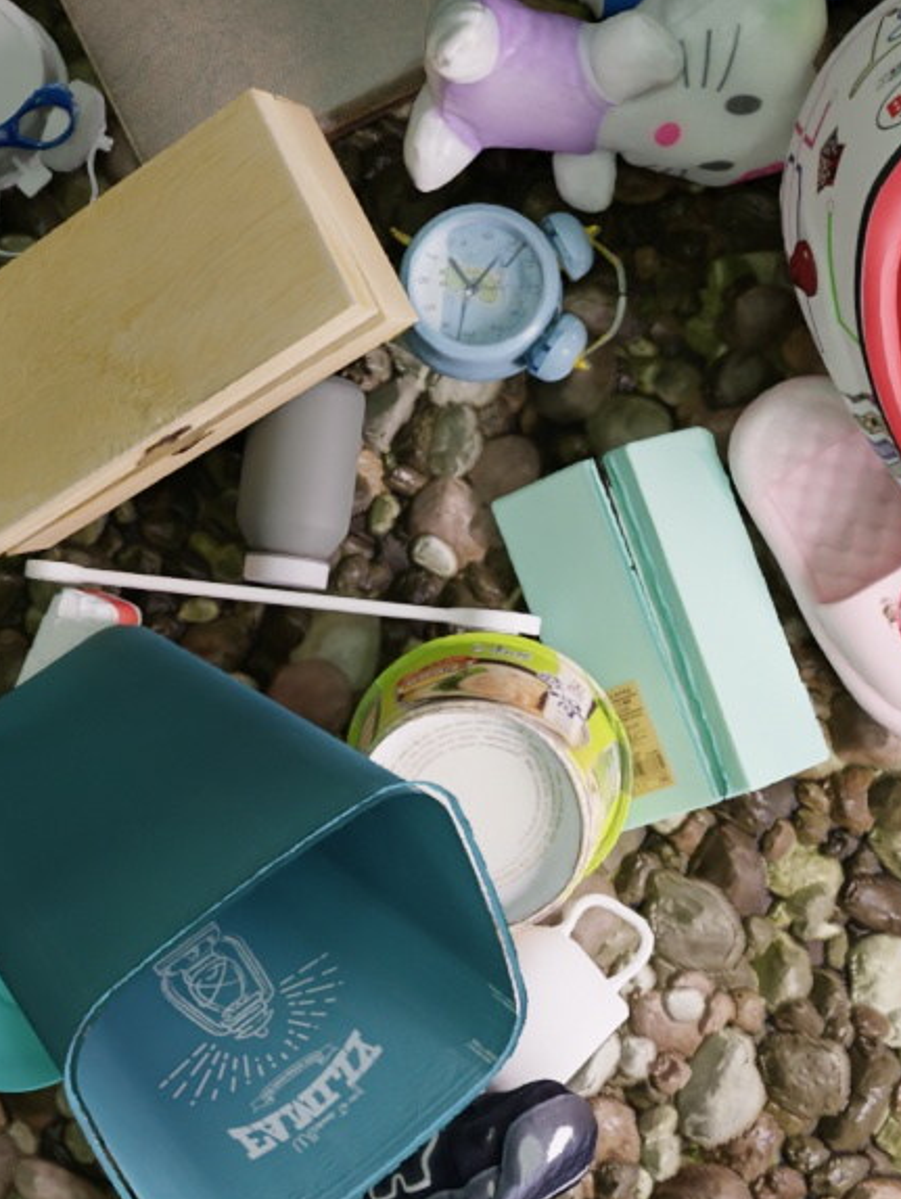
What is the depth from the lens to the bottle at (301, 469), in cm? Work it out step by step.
Edge pixels: (326, 378), (298, 590)
Actual size parallel to the image plane ≈ 11.1 cm
Apparent size = √((326 − 298)² + (590 − 378)²) = 214 px
Focal length ≈ 1920 px
Depth = focal length × actual size ÷ apparent size = 1920 × 11.1 ÷ 214 = 99.6 cm
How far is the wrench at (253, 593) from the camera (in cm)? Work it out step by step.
Edge pixels: (25, 570), (541, 625)
Actual size parallel to the image plane ≈ 27.2 cm
Apparent size = √((541 − 25)² + (625 − 570)²) = 519 px
Depth = focal length × actual size ÷ apparent size = 1920 × 27.2 ÷ 519 = 100.6 cm
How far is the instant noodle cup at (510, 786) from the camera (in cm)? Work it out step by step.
Edge pixels: (407, 651), (599, 864)
Actual size parallel to the image plane ≈ 14.2 cm
Apparent size = √((599 − 407)² + (864 − 651)²) = 287 px
Depth = focal length × actual size ÷ apparent size = 1920 × 14.2 ÷ 287 = 95.0 cm
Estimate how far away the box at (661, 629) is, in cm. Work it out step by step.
Edge pixels: (600, 455), (730, 797)
Actual size parallel to the image plane ≈ 18.9 cm
Apparent size = √((730 − 600)² + (797 − 455)²) = 366 px
Depth = focal length × actual size ÷ apparent size = 1920 × 18.9 ÷ 366 = 99.1 cm
